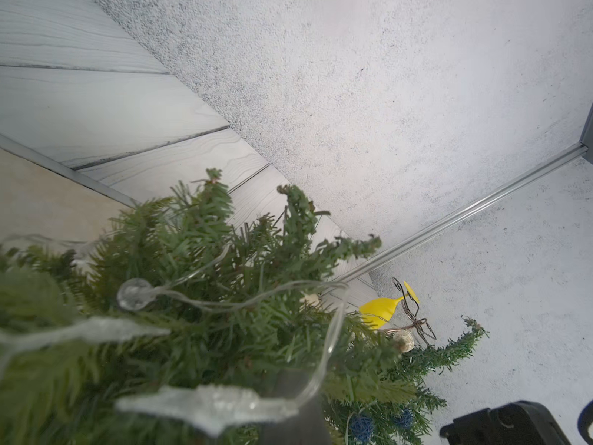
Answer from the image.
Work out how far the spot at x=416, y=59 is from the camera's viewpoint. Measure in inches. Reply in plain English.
The spot at x=416, y=59 has a depth from the camera of 19.0 inches.
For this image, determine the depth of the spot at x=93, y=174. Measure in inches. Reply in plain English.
The range from the camera to the spot at x=93, y=174 is 17.9 inches.
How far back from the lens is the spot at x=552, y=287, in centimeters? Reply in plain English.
The spot at x=552, y=287 lies at roughly 70.9 centimeters from the camera.
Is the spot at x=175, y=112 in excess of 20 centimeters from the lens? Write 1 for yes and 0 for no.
1
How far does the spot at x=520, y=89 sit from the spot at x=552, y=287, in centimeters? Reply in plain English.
The distance separating the spot at x=552, y=287 and the spot at x=520, y=89 is roughly 50.5 centimeters.
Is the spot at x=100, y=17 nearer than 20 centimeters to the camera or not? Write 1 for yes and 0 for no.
0
